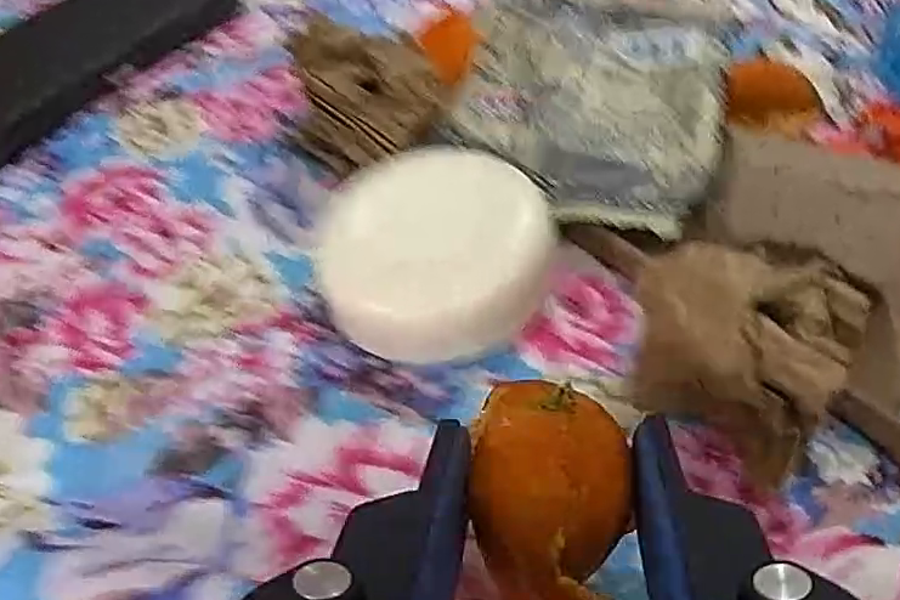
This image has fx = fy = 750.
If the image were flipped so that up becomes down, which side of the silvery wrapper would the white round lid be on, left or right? left
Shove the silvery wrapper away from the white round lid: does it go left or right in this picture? right
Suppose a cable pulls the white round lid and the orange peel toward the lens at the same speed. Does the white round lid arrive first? no
